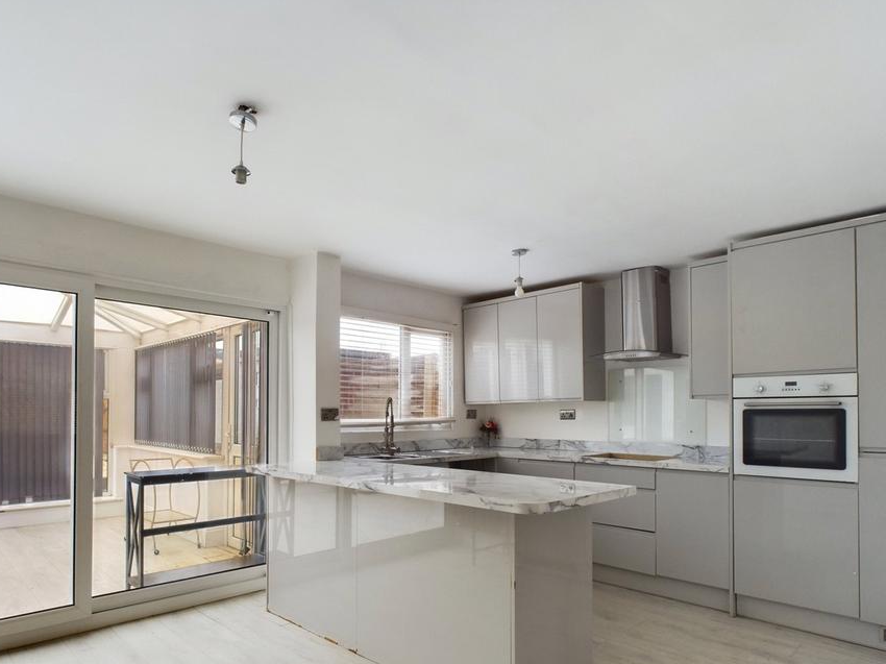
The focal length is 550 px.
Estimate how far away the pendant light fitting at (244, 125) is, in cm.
219.7
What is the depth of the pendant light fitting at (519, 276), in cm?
403.5
